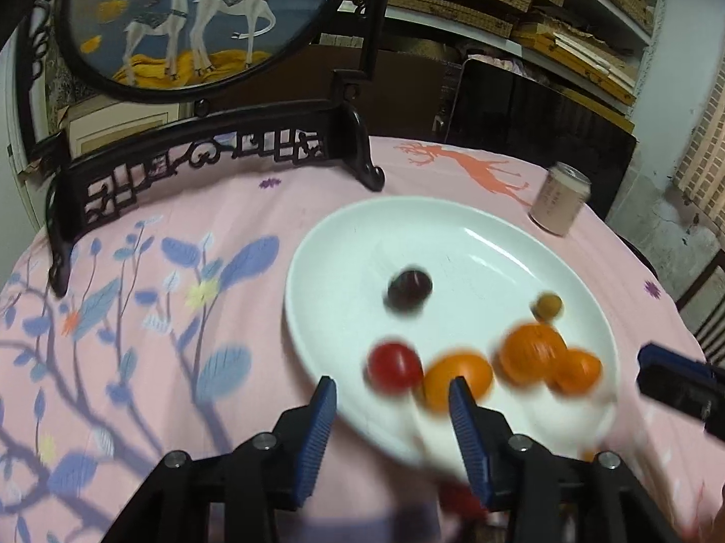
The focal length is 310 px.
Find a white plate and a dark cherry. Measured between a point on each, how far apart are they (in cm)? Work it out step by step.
White plate: pixel (442, 236), depth ≈ 28.8 cm
Dark cherry: pixel (410, 289), depth ≈ 21.0 cm
Offset in the image plane ≈ 6.5 cm
Depth offset = 28.8 - 21.0 = 7.8 cm
Straight-line distance = √(offset in the image plane² + depth offset²) = √(6.5² + 7.8²) = 10.2 cm
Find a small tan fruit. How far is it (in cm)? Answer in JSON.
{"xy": [548, 307], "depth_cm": 23.7}
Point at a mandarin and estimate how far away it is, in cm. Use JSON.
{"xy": [533, 355], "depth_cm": 17.8}
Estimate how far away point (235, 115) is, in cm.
24.9
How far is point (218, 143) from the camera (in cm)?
26.2
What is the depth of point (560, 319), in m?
0.25
